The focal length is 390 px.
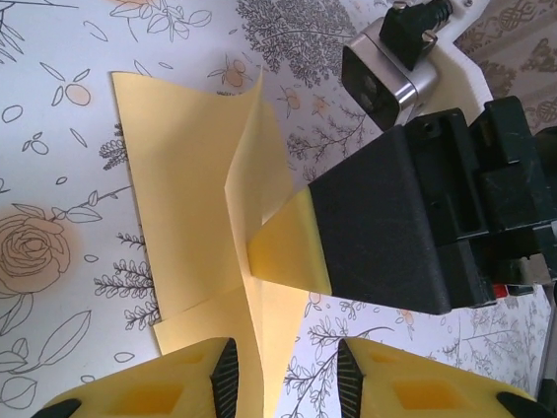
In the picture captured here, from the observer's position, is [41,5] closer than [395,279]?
No

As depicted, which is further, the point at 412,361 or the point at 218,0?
the point at 218,0

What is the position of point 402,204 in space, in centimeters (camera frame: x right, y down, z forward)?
(3.7, -0.1, 11.5)

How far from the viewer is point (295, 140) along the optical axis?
240mm

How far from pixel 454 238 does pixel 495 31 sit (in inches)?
21.33

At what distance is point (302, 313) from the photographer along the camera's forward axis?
0.658 ft

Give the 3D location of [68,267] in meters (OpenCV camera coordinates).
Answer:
(-0.072, 0.020, 0.131)

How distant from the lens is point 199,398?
63 millimetres

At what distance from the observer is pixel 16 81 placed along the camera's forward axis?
5.40 inches

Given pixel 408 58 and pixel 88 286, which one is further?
pixel 408 58

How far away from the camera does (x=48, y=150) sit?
5.43 inches

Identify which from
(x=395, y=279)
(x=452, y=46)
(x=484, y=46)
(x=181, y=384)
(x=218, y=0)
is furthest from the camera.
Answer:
(x=484, y=46)

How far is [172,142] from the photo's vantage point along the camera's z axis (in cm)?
17.6

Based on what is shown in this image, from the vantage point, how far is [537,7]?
489mm

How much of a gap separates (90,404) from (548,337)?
591mm

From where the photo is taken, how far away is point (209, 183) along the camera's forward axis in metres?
0.182

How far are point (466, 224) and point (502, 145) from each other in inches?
1.04

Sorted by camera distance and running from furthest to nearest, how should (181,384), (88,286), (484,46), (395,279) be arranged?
(484,46)
(88,286)
(395,279)
(181,384)

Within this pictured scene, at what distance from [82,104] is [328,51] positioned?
0.684 ft

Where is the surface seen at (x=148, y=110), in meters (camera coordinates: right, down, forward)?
(-0.058, -0.044, 0.172)

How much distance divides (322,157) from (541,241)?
0.507 ft

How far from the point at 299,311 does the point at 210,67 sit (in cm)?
13.8

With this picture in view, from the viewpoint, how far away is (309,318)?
20.3cm
